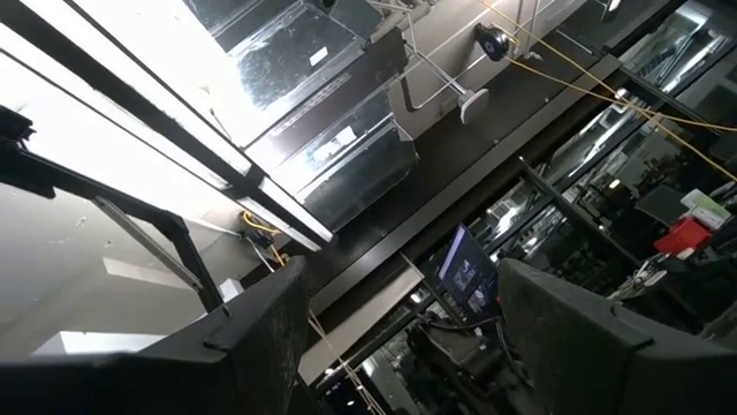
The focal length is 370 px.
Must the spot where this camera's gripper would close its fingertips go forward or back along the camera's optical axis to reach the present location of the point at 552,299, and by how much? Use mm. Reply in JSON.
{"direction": "back", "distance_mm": 31}

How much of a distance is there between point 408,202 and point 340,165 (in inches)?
39.12

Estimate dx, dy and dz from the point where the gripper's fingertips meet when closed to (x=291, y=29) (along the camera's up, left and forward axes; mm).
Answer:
(800, 378, 1517)

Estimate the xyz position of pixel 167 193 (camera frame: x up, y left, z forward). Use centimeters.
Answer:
(10.3, 143.9, 256.5)

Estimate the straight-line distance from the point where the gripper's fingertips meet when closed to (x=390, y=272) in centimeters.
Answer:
355.1

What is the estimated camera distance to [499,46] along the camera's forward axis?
10.079 ft

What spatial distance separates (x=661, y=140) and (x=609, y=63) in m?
0.900

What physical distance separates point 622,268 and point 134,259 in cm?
416.0

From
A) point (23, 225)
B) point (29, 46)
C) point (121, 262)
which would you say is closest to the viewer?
point (29, 46)

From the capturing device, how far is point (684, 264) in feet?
6.626

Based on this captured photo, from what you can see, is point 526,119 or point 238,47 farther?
point 526,119

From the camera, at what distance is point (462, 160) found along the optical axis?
3498 millimetres

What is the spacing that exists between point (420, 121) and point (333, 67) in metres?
1.573

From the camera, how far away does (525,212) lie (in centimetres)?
368.9

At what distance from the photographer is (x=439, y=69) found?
3.082 meters

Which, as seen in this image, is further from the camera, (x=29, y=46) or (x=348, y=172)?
(x=348, y=172)

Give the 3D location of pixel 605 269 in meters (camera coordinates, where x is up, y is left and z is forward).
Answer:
(-0.598, -2.246, 3.630)

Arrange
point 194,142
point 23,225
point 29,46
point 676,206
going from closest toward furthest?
point 29,46 → point 194,142 → point 23,225 → point 676,206

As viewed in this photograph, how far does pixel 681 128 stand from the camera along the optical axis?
3.455m

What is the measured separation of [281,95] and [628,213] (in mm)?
3433

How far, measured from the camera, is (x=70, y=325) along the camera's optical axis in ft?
8.393

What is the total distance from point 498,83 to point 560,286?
3.843 metres

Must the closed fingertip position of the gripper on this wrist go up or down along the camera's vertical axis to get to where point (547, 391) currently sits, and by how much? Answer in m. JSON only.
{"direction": "down", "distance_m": 0.022}

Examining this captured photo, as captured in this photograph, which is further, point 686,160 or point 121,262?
point 686,160

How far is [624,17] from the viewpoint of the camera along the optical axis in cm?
344.5

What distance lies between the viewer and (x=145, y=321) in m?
2.998

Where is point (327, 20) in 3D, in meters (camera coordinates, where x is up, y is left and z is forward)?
(0.875, 0.224, 1.732)
